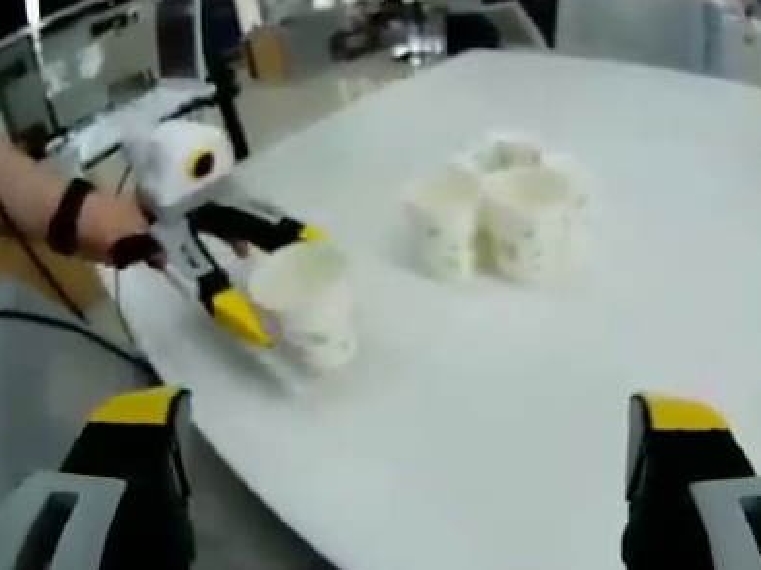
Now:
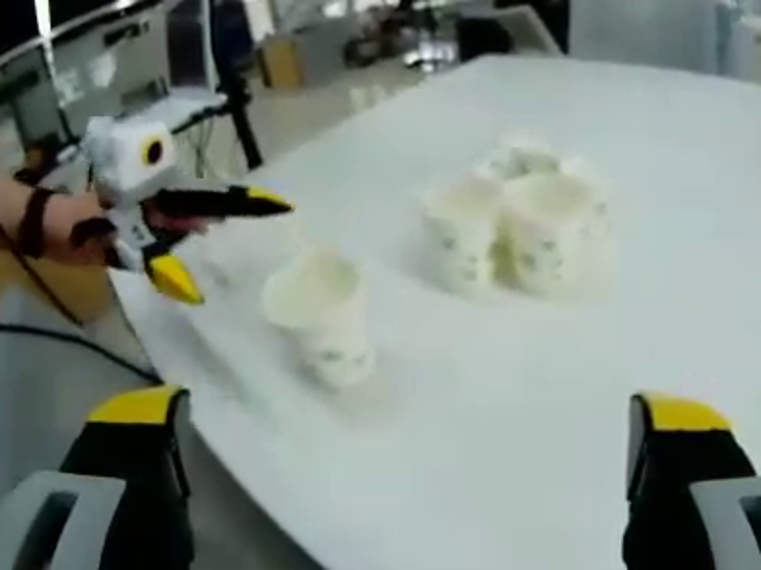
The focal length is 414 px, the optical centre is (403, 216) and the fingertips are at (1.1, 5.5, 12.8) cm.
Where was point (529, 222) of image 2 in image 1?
[510, 213]
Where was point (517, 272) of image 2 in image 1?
[498, 261]
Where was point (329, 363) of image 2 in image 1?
[314, 346]
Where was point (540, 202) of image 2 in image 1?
[522, 194]
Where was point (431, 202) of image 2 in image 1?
[416, 193]
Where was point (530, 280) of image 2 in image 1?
[511, 269]
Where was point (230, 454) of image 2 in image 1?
[221, 440]
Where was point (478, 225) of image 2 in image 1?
[461, 216]
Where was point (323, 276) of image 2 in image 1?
[310, 262]
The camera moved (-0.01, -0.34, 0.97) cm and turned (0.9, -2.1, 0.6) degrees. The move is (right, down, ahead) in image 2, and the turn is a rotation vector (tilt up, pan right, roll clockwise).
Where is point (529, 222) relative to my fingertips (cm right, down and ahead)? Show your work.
In image 1: (510, 213)
Lens distortion: small
With the camera's turn undone = (510, 213) rotated by (-0.9, 2.1, -0.6) degrees = (526, 218)
Shift in y = 218 - 222 = -4 px, too small to triangulate
Depth: about 30.2 cm
Right of the camera: about 9.5 cm
Down from the camera: about 0.5 cm
Offset = (right, down, depth) - fingertips = (9.5, 0.5, 30.2) - (1.1, 5.5, 12.8) = (8.4, -5.0, 17.4) cm
Between the fingers? no
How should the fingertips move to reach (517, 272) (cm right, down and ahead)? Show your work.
In image 1: (498, 261)
Lens distortion: small
With the camera's turn undone = (498, 261) rotated by (-0.9, 2.1, -0.6) degrees = (515, 267)
Shift in y = 267 - 272 = -5 px, too small to triangulate
Depth: about 34.9 cm
Right of the camera: about 9.9 cm
Down from the camera: about 4.9 cm
Offset = (right, down, depth) - fingertips = (9.9, 4.9, 34.9) - (1.1, 5.5, 12.8) = (8.8, -0.6, 22.1) cm
Between the fingers? no
